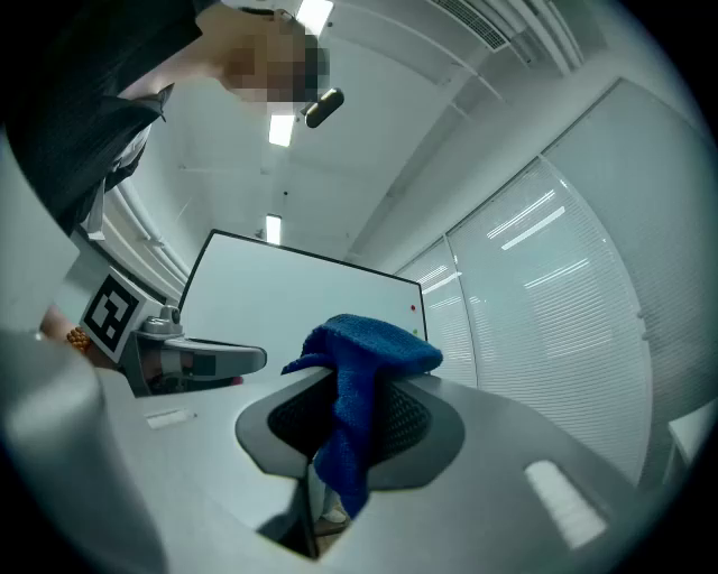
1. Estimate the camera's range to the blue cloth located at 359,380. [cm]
9 centimetres
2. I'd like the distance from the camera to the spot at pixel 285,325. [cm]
60 centimetres
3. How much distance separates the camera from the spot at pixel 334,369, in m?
0.10 metres
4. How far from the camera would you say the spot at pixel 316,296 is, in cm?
70 centimetres
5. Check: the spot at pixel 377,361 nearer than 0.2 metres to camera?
yep
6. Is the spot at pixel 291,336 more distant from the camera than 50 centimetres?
yep
